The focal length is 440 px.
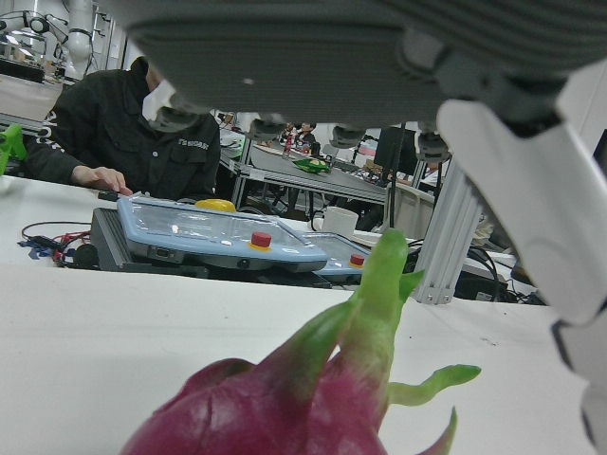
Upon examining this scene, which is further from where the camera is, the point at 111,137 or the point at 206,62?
the point at 111,137

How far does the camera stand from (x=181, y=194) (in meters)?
1.331

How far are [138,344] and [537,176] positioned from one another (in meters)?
0.346

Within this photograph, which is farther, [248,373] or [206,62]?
[248,373]

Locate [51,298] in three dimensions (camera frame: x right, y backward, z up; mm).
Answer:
(-224, -386, -64)

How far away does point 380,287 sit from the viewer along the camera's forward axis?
0.578 ft

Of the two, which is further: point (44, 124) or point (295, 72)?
point (44, 124)

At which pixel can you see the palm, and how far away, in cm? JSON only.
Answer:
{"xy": [285, 47], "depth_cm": 7.9}

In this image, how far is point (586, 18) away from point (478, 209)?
1.924 feet

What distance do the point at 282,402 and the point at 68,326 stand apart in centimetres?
29.9

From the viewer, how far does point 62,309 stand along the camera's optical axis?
0.372 meters

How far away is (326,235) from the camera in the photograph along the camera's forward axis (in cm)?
108.9

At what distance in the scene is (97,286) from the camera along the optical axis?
1.399ft

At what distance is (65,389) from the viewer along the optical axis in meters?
0.285

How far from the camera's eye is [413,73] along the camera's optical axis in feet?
0.274

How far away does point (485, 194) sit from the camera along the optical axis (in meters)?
0.084

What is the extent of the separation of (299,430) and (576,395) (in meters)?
0.489

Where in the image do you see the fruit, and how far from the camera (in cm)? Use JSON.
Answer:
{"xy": [285, 407], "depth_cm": 11.9}

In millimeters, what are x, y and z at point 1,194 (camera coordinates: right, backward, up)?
(-601, -864, 61)
